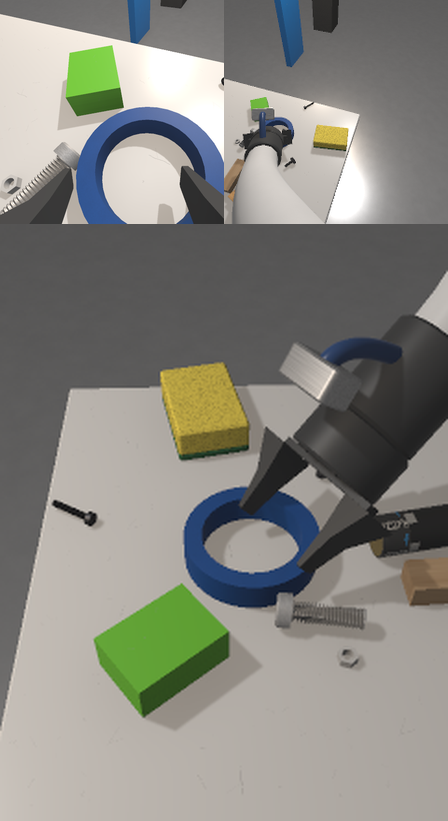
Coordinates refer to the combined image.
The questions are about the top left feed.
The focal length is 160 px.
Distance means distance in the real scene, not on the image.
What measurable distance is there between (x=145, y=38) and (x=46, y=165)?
5.018 feet

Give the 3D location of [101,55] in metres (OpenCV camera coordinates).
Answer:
(-0.012, -0.064, 0.186)

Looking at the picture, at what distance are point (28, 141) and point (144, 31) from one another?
5.028ft

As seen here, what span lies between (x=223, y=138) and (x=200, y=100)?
46 mm

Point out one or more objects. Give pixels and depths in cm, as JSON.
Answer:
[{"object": "nut", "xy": [8, 182], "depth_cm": 14.7}, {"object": "block", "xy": [93, 81], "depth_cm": 16.2}, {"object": "bolt", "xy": [47, 174], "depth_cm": 12.8}]

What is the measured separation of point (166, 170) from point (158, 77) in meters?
0.112

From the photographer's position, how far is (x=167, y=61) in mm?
209

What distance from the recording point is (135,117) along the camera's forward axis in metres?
0.138

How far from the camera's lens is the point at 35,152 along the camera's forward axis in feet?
0.534

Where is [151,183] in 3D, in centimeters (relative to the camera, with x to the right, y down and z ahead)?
(3.1, 5.7, 12.8)

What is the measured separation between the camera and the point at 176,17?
159.7 centimetres

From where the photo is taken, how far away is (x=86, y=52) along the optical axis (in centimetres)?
19.4

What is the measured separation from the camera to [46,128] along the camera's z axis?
0.584 feet

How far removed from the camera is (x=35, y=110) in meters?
0.196

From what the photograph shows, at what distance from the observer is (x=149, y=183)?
128 millimetres
